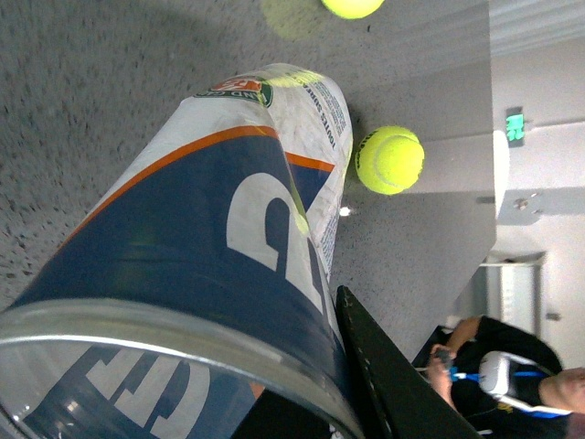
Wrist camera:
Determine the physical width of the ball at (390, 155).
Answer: 6.7cm.
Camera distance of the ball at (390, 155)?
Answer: 34.1cm.
